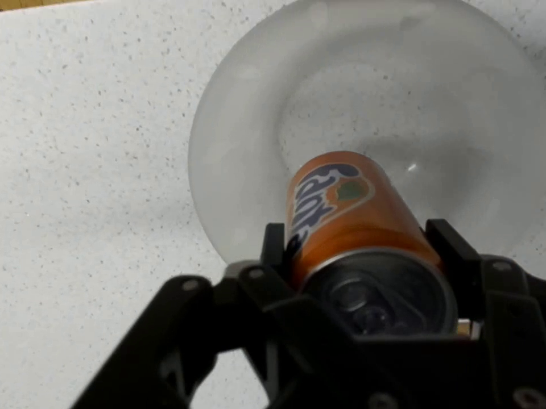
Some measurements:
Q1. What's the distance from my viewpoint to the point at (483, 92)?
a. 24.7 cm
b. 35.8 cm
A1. a.

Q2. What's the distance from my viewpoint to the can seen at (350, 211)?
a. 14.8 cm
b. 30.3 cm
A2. a.

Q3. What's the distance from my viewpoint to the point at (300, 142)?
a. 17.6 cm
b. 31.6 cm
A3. b.

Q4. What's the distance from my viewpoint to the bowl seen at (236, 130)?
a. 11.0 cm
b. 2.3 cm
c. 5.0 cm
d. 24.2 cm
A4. d.

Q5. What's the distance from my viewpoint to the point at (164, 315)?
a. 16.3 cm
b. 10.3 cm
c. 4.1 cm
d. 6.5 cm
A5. b.

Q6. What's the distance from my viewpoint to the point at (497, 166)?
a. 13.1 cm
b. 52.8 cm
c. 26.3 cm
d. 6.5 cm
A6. c.

